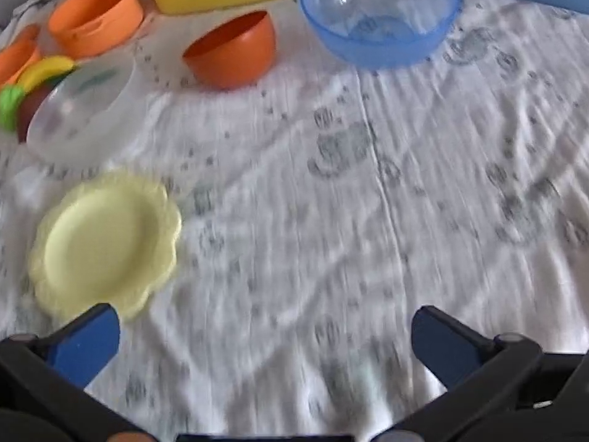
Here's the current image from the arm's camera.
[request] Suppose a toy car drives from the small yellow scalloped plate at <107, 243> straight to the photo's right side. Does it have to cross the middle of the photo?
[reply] yes
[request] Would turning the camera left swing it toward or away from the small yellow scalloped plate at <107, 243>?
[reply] toward
